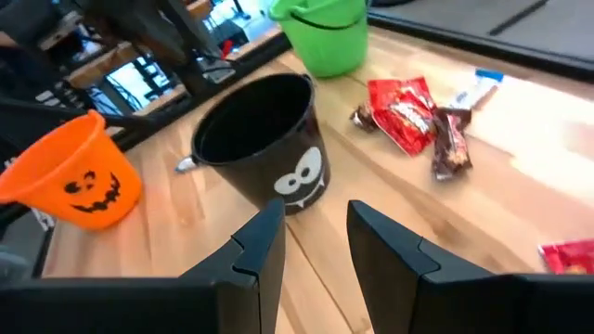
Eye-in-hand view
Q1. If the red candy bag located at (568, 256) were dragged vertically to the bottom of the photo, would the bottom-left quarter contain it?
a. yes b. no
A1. b. no

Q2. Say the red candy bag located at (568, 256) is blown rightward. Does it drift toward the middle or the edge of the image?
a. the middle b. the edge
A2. b. the edge

